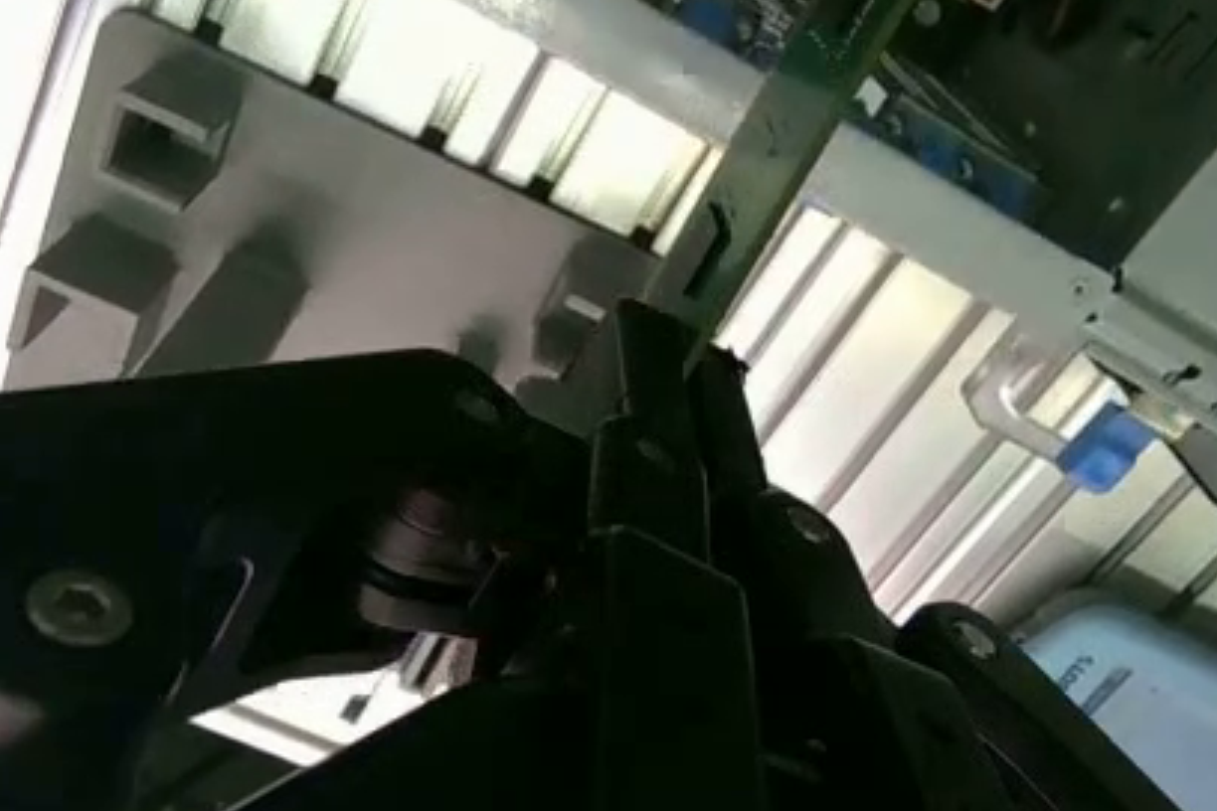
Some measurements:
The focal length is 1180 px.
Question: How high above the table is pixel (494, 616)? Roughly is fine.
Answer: ~31 cm

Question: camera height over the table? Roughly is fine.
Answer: ~39 cm

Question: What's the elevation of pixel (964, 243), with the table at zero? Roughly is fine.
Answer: ~17 cm

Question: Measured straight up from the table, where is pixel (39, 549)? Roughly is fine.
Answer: ~33 cm

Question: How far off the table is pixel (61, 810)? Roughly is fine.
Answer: ~35 cm

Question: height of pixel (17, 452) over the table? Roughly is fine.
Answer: ~33 cm

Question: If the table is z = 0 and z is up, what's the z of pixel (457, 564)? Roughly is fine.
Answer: ~31 cm

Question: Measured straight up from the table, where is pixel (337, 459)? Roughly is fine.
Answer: ~31 cm

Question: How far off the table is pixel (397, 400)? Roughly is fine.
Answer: ~30 cm

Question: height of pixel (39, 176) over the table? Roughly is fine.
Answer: ~0 cm

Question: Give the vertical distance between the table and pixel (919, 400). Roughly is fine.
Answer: ~0 cm

